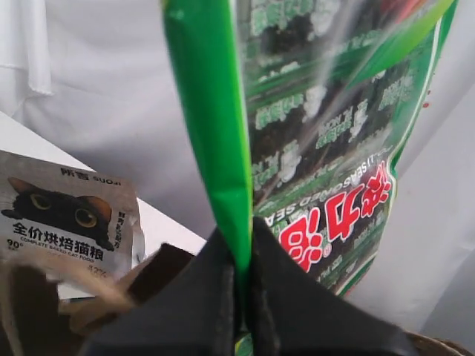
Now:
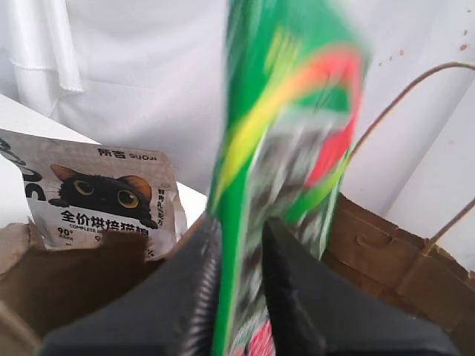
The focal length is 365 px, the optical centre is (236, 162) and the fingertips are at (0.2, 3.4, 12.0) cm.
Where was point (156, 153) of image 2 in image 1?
[120, 179]
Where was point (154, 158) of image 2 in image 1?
[118, 183]
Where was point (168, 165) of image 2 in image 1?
[131, 191]
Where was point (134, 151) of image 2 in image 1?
[98, 175]
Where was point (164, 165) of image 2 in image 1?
[128, 190]
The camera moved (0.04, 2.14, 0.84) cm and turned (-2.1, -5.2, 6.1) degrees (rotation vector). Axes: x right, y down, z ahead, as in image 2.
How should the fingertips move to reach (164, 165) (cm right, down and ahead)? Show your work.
Same point in image 1: (128, 190)
Lens distortion: small
Without the rotation = (128, 190) rotated by (2.1, 5.2, -6.1) degrees = (166, 185)
Parallax in y = 185 - 165 = 20 px
Pixels from centre = 185 - 162 = 23 px
Depth = (focal length * move down - pixels from centre * move ahead) / parallax = (365 * 2.14 - 23 * 0.84) / 20 = (781.1 - 19.32) / 20 = 761.78 / 20 = 38.1 cm
Right of the camera = (x - centre x) * depth / focal length = (164 - 236) * 38.1 / 365 = -7.5 cm
Down from the camera = (y - centre y) * depth / focal length = (165 - 162) * 38.1 / 365 = 0.3 cm
Offset = (right, down, depth) - fingertips = (-7.5, 0.3, 38.1) - (0.2, 3.4, 12.0) = (-7.7, -3.1, 26.1) cm
Between the fingers? no
